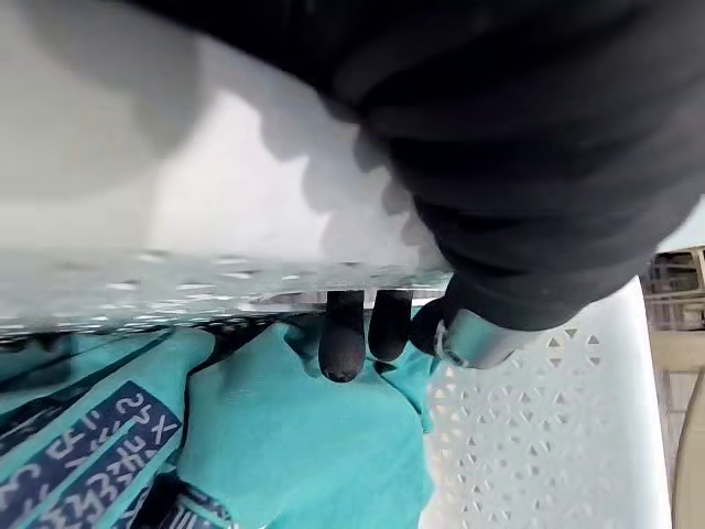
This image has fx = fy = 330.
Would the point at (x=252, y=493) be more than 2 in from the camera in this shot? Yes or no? yes
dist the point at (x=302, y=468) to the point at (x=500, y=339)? about 3.7 in
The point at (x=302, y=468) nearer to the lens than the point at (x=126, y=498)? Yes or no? no
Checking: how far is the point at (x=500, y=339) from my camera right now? about 3.7 in
